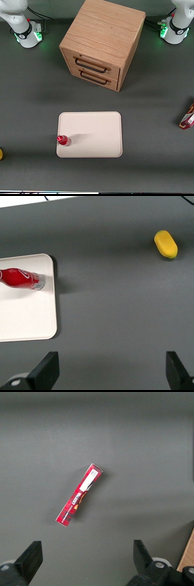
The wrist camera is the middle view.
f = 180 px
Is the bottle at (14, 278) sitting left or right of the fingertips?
left
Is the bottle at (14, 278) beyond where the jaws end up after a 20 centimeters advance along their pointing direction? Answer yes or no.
Yes
